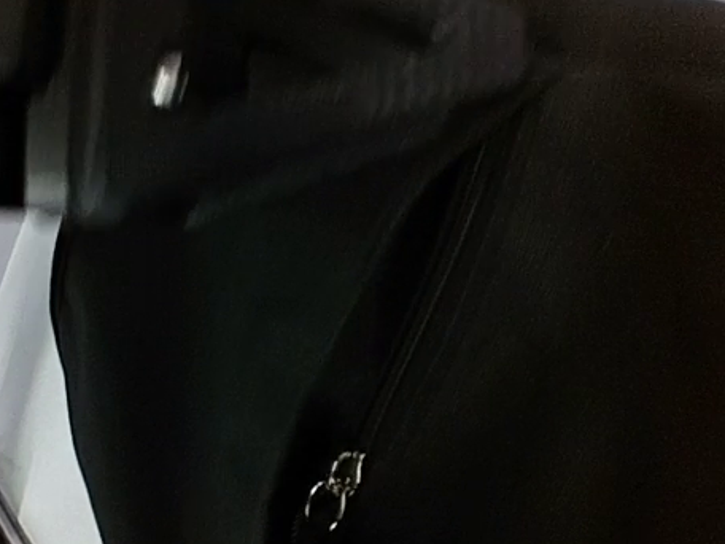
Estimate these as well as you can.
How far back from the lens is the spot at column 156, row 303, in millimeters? ~212 millimeters
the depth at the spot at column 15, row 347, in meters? ~0.420 meters
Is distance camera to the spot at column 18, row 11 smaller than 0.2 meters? Yes
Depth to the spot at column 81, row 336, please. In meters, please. ~0.227 meters
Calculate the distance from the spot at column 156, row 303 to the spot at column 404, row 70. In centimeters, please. ~15.7 centimeters
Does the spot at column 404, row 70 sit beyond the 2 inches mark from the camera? Yes
